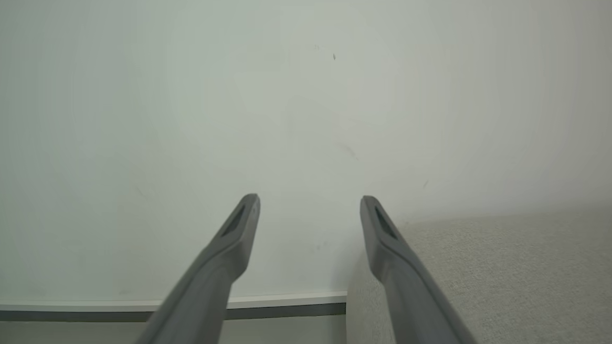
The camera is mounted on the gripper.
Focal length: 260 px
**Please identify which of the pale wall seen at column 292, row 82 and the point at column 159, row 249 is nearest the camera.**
the pale wall seen at column 292, row 82

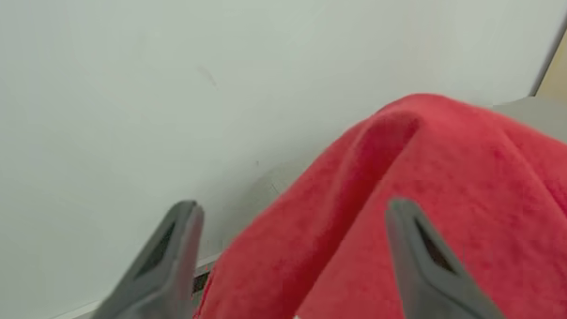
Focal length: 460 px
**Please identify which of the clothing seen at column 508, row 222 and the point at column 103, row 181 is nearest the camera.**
the clothing seen at column 508, row 222

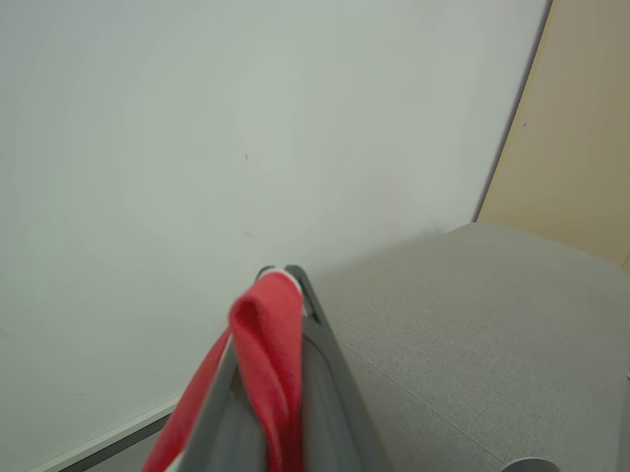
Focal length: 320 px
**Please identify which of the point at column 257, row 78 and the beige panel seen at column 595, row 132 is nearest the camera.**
the point at column 257, row 78

